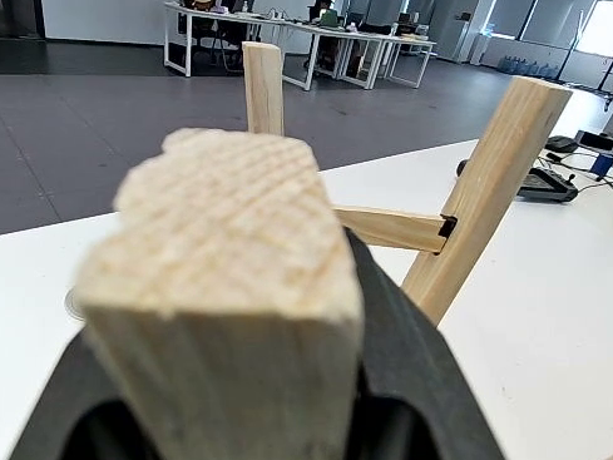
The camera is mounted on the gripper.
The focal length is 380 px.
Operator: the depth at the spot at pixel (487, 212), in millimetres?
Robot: Depth: 171 millimetres.
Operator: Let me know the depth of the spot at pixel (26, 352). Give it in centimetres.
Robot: 26.6 centimetres, roughly.
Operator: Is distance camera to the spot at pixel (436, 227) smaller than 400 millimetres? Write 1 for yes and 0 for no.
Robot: 1
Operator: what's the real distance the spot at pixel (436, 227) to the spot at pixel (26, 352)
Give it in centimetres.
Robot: Close to 29.1 centimetres.
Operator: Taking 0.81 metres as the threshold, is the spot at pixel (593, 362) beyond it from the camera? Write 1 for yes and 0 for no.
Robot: 0
